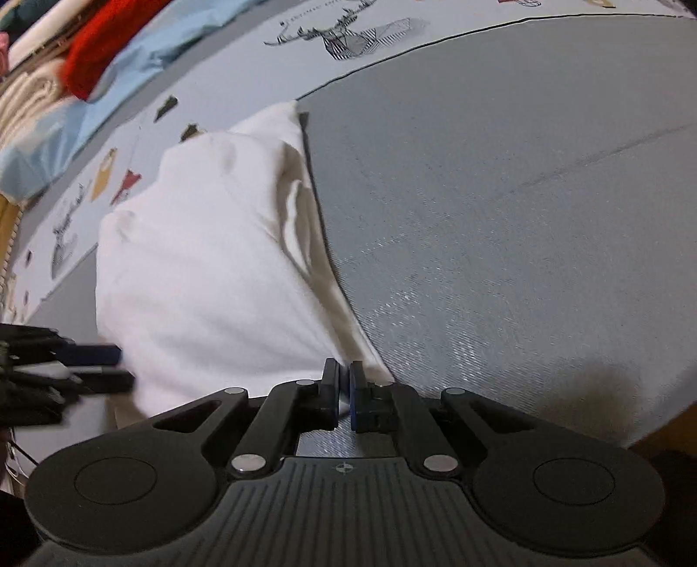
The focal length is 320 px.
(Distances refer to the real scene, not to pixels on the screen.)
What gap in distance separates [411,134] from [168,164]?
210 millimetres

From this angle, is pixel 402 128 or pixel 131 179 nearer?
pixel 402 128

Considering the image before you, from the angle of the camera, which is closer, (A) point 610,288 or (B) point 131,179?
(A) point 610,288

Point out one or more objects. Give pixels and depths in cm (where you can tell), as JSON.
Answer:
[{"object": "red garment", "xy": [100, 57]}, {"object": "grey table", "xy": [501, 196], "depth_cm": 19.0}, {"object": "light blue cloth", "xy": [87, 105]}]

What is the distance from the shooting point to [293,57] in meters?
0.331

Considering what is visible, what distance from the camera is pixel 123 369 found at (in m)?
0.212

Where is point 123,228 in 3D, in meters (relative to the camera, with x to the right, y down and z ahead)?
(-0.207, -0.060, 0.246)

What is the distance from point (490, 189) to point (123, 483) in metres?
0.229

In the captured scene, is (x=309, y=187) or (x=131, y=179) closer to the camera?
(x=309, y=187)

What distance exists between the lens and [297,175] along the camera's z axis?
0.750 ft

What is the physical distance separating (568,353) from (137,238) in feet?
1.055

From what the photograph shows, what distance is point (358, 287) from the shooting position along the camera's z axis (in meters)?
0.207

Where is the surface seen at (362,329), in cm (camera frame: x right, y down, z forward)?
(0.9, 2.2, 19.7)

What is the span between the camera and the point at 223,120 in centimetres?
33.3

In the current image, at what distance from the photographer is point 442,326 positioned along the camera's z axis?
0.596 ft

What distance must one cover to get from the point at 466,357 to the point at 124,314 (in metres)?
0.249

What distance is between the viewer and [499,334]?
168 millimetres

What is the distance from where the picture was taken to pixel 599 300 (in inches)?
5.90
